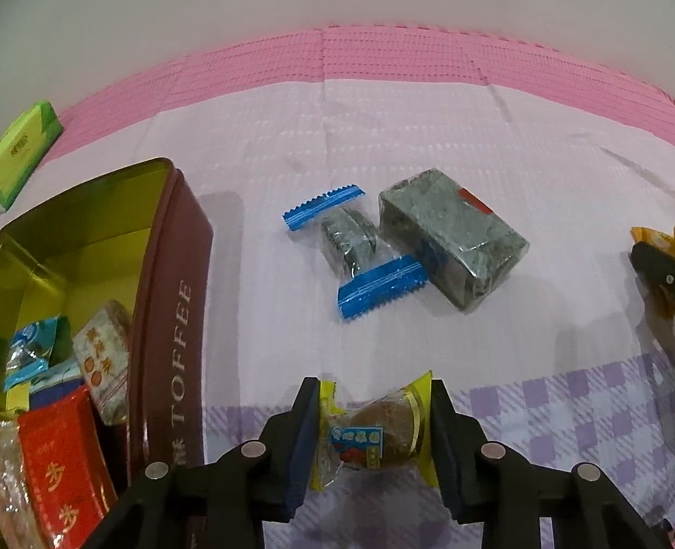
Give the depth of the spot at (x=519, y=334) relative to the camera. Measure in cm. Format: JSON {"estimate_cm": 13.0}
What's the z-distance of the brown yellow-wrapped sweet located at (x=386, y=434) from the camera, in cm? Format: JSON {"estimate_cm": 8.9}
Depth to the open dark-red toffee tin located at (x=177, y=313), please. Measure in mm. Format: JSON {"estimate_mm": 120}
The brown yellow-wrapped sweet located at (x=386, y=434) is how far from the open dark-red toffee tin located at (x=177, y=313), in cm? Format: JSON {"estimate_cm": 9.1}
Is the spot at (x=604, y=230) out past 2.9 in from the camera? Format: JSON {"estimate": true}
